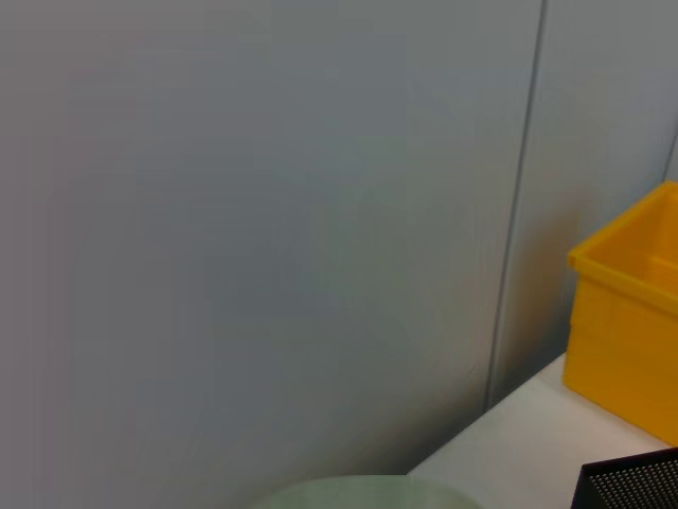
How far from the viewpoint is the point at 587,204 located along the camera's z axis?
50.8 centimetres

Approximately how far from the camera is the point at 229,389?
28.6 centimetres

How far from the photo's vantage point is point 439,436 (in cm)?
46.7

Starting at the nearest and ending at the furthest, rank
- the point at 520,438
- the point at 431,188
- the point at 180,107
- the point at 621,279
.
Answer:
the point at 180,107, the point at 431,188, the point at 621,279, the point at 520,438

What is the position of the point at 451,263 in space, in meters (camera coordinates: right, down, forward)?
(0.071, 0.004, 0.383)

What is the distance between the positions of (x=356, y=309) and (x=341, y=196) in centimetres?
7.0

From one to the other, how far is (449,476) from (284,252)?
22.3 cm

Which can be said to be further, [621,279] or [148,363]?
[621,279]

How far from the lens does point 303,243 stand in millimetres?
281

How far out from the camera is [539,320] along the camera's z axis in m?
0.522

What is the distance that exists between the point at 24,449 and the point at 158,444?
5.7cm

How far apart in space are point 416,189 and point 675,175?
43.3 centimetres

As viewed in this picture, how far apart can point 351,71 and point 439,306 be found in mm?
178

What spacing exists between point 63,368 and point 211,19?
0.413 feet

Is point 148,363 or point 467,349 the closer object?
point 148,363

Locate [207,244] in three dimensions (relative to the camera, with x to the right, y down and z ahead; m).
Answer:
(-0.047, -0.005, 0.242)

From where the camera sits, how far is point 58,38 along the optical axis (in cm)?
17.5

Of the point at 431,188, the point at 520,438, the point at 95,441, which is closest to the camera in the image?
the point at 95,441

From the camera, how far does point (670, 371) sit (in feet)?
1.309

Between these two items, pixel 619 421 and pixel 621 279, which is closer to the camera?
pixel 621 279

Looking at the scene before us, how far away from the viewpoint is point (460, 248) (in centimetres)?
38.3

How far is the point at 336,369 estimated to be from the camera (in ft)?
1.116

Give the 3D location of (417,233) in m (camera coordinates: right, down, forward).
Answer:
(0.046, -0.013, 0.343)
